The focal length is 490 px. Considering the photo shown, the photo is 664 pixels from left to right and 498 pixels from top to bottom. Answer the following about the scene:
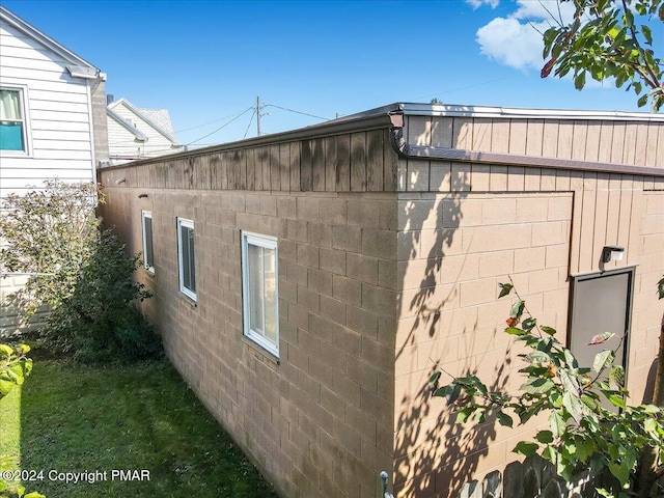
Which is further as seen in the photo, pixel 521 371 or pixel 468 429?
pixel 468 429

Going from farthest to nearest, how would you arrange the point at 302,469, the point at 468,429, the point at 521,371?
the point at 302,469 > the point at 468,429 > the point at 521,371

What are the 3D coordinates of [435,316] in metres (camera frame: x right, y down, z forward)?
(0.64, 0.42, 3.02)

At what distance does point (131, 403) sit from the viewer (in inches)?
260

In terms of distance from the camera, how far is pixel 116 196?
10.2 m

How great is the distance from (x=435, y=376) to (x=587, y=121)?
2.35m

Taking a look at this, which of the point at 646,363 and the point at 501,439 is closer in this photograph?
the point at 501,439

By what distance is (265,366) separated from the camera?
4680 millimetres

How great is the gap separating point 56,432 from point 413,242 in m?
5.22

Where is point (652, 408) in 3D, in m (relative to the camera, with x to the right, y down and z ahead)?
(1.71, 0.85, 2.60)

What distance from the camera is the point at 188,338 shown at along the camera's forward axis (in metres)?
7.01

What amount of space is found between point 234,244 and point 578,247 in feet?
10.7

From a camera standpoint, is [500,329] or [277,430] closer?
[500,329]

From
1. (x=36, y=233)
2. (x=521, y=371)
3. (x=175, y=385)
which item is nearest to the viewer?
(x=521, y=371)

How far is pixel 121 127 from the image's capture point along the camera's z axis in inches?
943

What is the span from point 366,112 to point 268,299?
7.48 feet

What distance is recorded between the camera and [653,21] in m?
2.93

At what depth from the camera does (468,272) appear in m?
3.15

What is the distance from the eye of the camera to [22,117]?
928 centimetres

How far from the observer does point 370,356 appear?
3.08m

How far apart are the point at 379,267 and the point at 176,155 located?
445 cm

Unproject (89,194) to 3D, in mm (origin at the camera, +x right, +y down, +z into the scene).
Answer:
(-4696, -1056, 9445)

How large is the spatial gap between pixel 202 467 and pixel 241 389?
0.85 meters
